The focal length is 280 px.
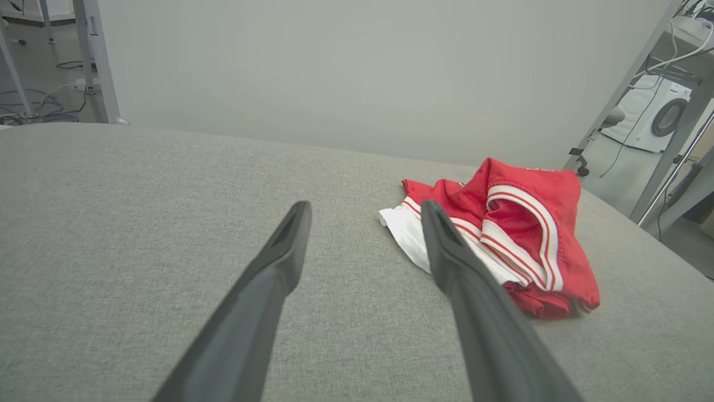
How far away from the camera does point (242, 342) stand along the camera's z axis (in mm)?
61

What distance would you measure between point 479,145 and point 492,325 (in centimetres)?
75.6

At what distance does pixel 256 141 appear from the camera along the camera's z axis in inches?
16.91

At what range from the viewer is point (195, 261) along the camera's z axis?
223 mm

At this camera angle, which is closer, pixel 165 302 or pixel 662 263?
pixel 165 302

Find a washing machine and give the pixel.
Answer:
(652, 117)

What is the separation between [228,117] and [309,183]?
1.349ft

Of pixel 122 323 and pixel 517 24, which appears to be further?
pixel 517 24

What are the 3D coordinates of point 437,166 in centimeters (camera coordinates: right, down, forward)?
(14.9, -6.5, 51.3)

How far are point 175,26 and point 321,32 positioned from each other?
0.940ft

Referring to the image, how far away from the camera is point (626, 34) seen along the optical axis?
0.590 meters

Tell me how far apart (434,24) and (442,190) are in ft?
1.330

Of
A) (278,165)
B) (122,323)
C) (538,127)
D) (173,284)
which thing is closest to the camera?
(122,323)

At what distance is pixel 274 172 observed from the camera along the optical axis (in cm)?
35.3

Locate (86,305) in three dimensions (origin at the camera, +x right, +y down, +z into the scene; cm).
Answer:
(-18.3, 7.1, 17.9)

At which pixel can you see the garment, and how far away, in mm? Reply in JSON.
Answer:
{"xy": [504, 233], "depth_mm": 266}

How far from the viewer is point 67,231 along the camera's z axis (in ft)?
0.712

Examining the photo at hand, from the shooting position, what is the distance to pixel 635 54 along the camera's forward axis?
2.038 feet

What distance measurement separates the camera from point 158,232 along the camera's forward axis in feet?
0.775
